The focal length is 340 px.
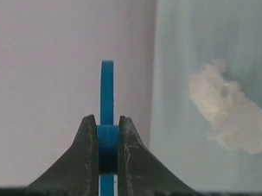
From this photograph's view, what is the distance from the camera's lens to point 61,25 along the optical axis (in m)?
0.357

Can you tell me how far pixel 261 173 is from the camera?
245mm

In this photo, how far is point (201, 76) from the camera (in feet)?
0.854

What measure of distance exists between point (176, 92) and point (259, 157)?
0.104 metres

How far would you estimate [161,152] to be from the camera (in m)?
0.353

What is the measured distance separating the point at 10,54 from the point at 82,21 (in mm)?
86

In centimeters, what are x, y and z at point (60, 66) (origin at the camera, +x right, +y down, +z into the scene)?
(-7.8, -3.5, 36.6)

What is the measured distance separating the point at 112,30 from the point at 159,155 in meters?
0.151

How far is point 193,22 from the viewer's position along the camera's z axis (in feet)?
0.965

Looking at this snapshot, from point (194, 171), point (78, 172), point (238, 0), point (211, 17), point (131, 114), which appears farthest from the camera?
point (131, 114)

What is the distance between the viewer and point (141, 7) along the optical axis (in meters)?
0.398

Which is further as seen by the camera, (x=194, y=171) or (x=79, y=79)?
(x=79, y=79)

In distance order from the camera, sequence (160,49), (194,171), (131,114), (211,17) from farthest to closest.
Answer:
1. (131,114)
2. (160,49)
3. (194,171)
4. (211,17)

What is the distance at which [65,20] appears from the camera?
0.358 meters

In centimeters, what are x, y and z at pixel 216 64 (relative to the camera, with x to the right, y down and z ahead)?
(6.7, -2.6, 26.3)

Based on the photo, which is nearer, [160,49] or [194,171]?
[194,171]

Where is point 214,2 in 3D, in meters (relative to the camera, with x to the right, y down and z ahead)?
(0.068, -0.078, 0.270)

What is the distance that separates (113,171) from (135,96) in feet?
1.078

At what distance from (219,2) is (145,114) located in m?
0.197

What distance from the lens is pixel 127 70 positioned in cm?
40.6

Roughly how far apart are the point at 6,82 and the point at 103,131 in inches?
10.30

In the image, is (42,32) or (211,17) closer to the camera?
(211,17)

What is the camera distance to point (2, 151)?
35.6cm
